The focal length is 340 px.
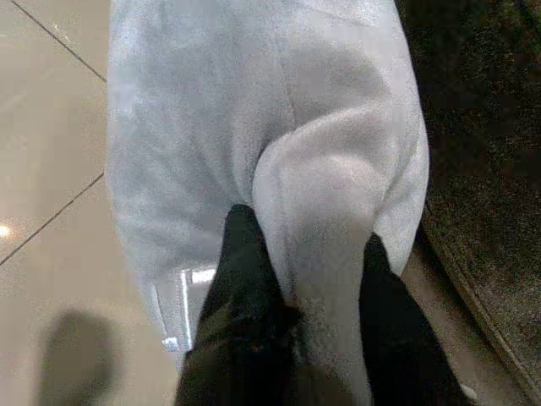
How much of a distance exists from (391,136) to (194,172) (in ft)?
0.176

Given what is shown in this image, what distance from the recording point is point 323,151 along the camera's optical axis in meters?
0.070

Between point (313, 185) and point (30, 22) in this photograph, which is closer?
point (313, 185)

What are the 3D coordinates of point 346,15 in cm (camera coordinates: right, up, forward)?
(1.9, 4.7, 8.7)

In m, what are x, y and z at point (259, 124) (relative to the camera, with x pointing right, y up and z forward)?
(-0.003, 0.017, 0.079)

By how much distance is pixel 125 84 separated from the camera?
0.108 m

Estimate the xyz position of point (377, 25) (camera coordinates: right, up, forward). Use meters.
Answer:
(0.029, 0.048, 0.095)

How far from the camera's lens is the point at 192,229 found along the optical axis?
10.8 cm

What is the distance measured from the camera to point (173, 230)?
11.1 cm

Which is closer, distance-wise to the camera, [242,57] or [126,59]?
[242,57]

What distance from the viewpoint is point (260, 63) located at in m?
0.079

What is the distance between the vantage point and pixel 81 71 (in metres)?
0.585

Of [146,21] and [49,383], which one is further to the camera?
[49,383]

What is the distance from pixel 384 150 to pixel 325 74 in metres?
0.022

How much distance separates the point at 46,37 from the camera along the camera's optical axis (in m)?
0.612

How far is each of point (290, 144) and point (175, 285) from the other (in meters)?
0.070

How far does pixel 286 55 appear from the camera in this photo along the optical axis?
0.254 ft

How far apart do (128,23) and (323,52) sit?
68mm

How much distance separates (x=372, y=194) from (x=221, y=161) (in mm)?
40

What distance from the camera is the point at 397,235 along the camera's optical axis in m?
0.116

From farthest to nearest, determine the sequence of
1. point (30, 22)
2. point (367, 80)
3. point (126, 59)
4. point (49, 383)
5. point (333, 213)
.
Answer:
point (30, 22) → point (49, 383) → point (126, 59) → point (367, 80) → point (333, 213)

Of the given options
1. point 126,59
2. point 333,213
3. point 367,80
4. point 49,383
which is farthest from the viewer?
point 49,383

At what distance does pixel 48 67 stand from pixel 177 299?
25.40 inches
